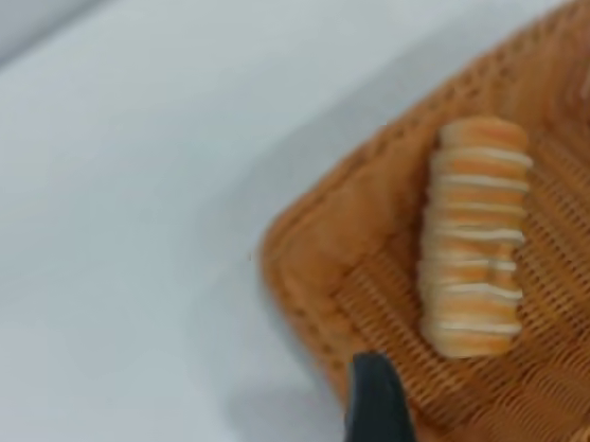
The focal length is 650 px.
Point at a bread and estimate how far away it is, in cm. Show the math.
Pixel: (470, 294)
Opposite edges: (465, 356), (482, 117)
Span in the image = √((482 - 465)² + (356 - 117)²) = 240 px
Real span ≈ 14.6 cm
Distance = focal length · real span / span in the image = 650 · 14.6 / 240 = 39.5 cm
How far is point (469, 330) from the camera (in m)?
0.39
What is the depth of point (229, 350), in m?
0.46
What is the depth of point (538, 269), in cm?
44.0
